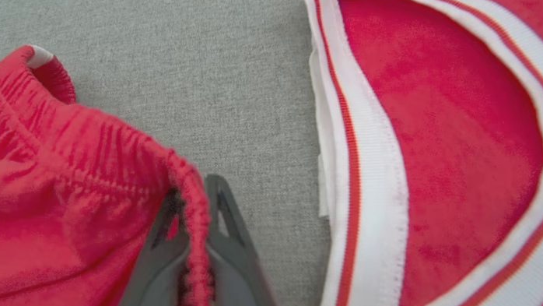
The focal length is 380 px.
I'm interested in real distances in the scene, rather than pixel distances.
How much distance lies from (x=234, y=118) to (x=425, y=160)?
75mm

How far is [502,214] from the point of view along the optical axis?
0.118m

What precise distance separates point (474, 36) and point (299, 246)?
9.1 cm

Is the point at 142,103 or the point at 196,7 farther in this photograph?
the point at 196,7

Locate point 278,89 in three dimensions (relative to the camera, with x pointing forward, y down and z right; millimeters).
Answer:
(172, -27, 3)

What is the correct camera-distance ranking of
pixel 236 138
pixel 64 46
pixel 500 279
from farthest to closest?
pixel 64 46, pixel 236 138, pixel 500 279

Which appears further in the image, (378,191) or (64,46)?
(64,46)

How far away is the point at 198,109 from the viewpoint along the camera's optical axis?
171 mm

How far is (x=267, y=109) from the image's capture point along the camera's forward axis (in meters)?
0.167

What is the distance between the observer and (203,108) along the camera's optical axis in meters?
0.170

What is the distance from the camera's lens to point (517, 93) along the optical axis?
13.1cm

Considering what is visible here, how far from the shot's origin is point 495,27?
0.135 metres

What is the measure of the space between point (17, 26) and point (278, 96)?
0.611ft

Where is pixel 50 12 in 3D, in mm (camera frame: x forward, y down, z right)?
(226, -92, -142)

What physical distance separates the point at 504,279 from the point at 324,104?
0.075 meters

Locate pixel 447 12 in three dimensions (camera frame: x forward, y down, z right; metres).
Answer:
(0.139, -0.046, 0.057)

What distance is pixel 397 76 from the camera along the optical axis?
0.145m

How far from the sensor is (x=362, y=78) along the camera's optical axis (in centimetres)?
14.7

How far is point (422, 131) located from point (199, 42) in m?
0.113

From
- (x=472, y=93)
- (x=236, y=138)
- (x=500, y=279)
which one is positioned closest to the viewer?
(x=500, y=279)

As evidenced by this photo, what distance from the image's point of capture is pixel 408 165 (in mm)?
130

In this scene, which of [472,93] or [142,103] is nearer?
[472,93]

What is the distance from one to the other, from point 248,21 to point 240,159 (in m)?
0.080
